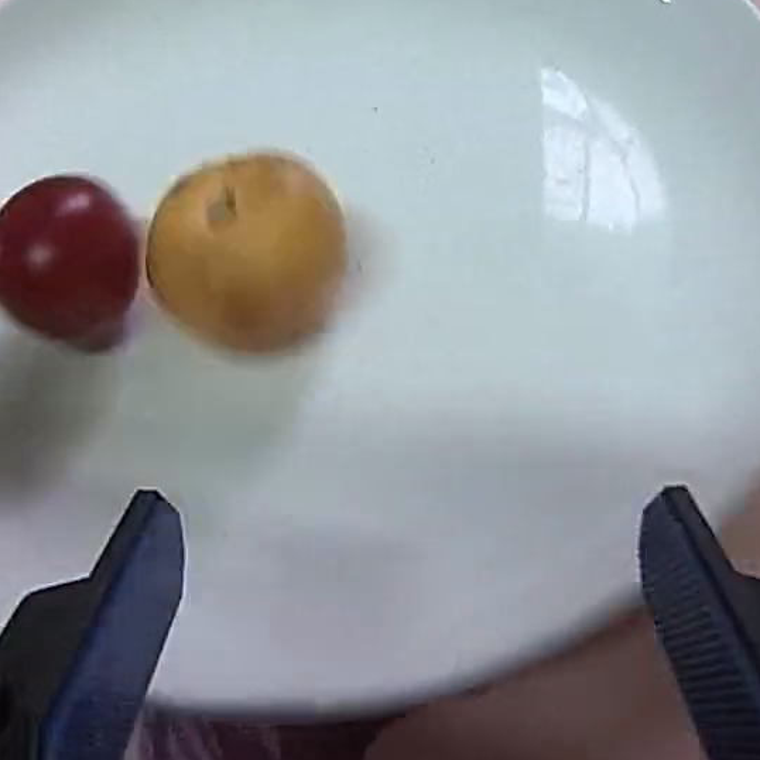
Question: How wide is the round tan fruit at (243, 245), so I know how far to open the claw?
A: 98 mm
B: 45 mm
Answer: B

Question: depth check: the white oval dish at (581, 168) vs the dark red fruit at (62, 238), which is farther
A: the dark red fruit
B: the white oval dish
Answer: B

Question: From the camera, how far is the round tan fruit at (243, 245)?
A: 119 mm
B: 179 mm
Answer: B

